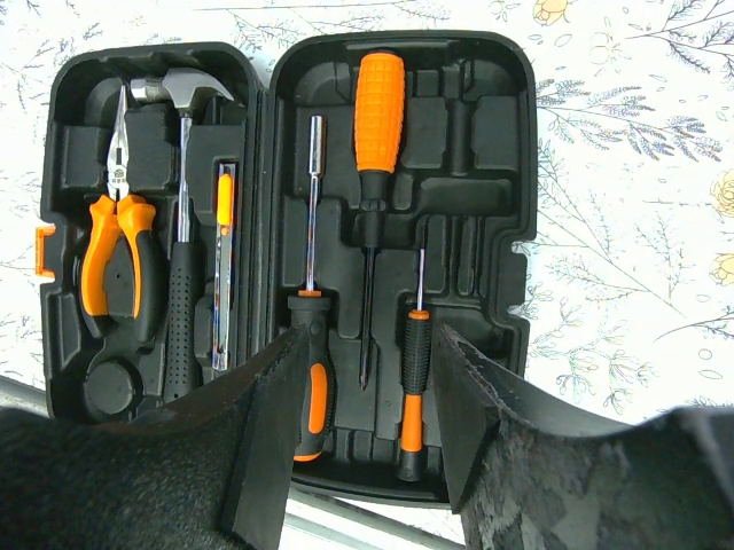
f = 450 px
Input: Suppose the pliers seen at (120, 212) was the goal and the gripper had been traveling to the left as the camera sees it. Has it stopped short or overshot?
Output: Stopped short.
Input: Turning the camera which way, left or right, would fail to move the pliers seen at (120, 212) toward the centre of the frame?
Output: Right.
